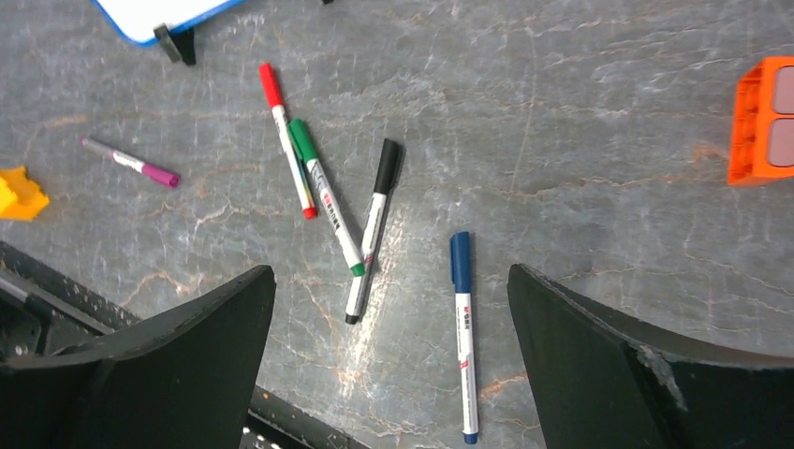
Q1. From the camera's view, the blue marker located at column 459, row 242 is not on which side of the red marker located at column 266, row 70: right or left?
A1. left

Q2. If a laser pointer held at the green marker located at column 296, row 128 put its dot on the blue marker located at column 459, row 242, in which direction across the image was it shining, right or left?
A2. right

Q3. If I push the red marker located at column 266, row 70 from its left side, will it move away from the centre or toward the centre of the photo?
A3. toward the centre

